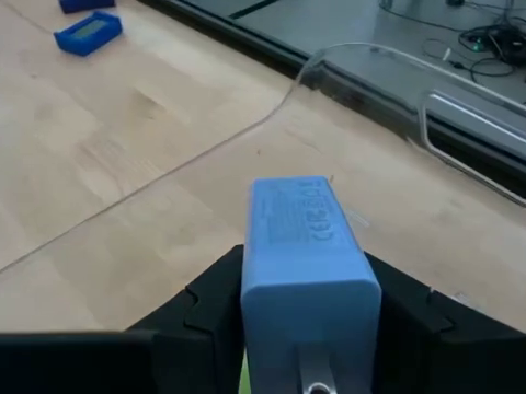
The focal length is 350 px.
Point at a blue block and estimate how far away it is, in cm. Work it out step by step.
Position in the image: (91, 33)
Edge pixels: (61, 49), (118, 19)
Span in the image = sqrt((118 - 61)^2 + (49 - 19)^2) = 64 px
Physical span ≈ 6.7 cm
Depth = focal length * physical span / span in the image = 350 * 6.7 / 64 = 36.6 cm
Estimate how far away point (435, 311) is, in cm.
6.4
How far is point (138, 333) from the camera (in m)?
0.035
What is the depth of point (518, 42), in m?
2.004
